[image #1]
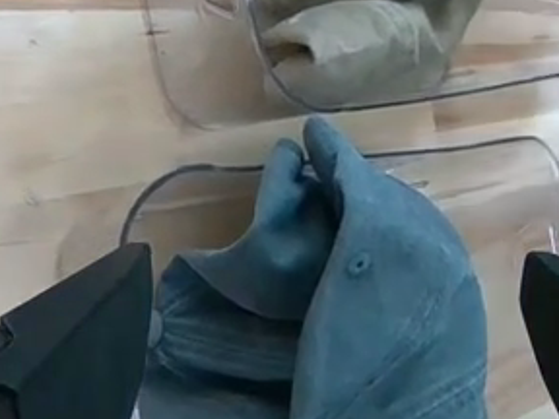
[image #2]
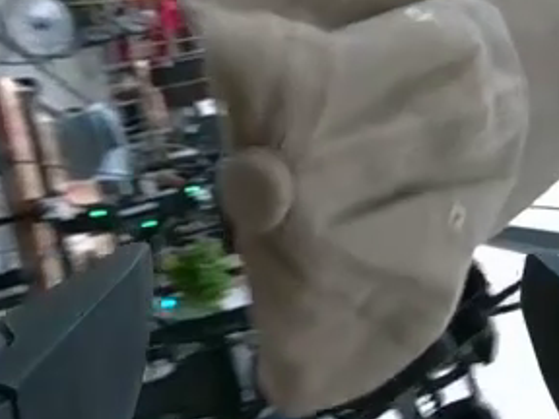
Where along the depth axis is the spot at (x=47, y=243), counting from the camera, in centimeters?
163.3 centimeters
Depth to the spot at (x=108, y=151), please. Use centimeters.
213.0 centimeters
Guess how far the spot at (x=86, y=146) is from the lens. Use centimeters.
206.2 centimeters
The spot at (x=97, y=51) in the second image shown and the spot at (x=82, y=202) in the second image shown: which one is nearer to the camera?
the spot at (x=82, y=202) in the second image shown
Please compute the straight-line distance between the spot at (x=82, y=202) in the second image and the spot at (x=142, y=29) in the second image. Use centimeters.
339.4 centimeters
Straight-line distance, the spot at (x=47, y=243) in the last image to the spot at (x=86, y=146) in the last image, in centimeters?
52.0 centimeters
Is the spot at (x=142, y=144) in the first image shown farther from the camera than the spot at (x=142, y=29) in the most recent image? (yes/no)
no
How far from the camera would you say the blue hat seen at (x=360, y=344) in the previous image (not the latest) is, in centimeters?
21.6 centimeters
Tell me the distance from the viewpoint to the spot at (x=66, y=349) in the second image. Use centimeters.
7.2 centimeters
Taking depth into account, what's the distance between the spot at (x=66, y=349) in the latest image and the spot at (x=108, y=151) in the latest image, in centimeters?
214.1 centimeters
